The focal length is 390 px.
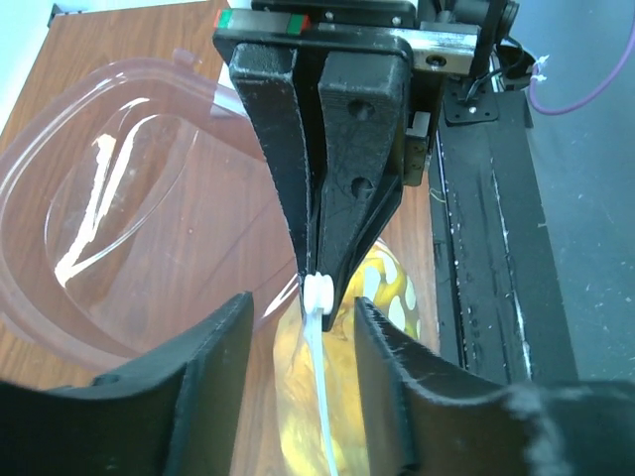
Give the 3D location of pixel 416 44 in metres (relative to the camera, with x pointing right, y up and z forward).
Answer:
(0.026, 0.056, 0.110)

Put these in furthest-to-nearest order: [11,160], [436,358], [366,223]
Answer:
1. [11,160]
2. [366,223]
3. [436,358]

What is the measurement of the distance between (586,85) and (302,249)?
57.3cm

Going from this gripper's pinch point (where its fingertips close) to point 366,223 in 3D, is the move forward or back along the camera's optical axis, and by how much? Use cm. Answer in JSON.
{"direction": "forward", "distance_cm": 2.0}

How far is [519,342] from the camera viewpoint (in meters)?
0.415

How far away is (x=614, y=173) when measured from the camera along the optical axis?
475 mm

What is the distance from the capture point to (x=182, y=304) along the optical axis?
1.591 feet

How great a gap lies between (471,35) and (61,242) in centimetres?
60.6

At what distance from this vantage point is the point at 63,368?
1.548ft

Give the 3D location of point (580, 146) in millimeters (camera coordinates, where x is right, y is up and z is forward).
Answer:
(333, 123, 496)

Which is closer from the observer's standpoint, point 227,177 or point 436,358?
point 436,358

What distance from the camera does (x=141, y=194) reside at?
22.05 inches

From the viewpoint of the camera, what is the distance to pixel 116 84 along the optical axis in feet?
1.735

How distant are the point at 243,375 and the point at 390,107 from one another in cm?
10.1

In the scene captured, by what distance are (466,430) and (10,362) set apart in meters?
0.617

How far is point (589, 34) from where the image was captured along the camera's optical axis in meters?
0.568

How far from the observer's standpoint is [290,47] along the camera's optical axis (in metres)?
0.111

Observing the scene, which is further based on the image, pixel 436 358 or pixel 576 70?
pixel 576 70

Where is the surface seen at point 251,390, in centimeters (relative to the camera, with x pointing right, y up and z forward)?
(-8.2, -16.8, 43.4)

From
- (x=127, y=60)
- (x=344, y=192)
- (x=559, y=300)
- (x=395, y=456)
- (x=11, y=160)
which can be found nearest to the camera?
(x=395, y=456)

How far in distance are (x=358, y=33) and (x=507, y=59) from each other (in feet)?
1.851

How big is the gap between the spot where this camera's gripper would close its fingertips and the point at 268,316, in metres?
0.329

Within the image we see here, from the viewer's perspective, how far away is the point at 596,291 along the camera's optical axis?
1.389 ft

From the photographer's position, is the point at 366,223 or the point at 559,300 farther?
the point at 559,300

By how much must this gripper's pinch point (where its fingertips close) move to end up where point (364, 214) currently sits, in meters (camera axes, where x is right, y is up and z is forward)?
(0.023, 0.034, -0.004)

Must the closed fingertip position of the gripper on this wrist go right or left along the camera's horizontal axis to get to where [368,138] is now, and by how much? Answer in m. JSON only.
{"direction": "right", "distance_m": 0.022}

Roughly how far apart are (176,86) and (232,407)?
0.514 m
